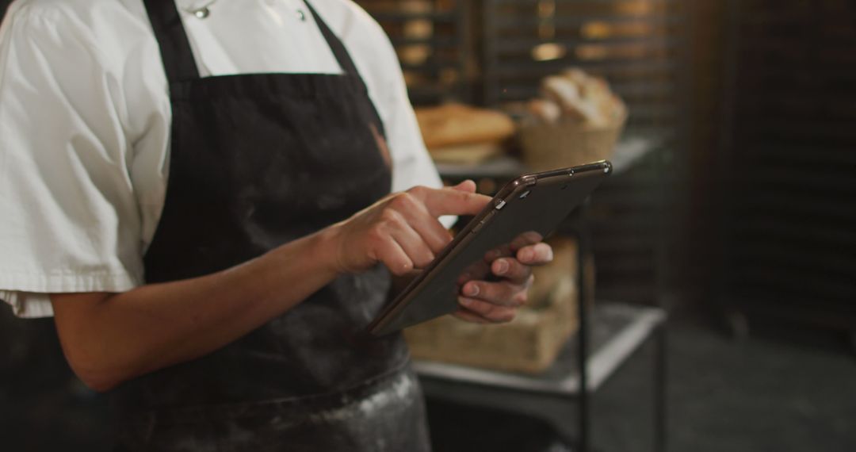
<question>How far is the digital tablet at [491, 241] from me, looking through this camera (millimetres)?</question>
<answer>1102 millimetres</answer>
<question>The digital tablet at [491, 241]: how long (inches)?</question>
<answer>9.4 inches</answer>
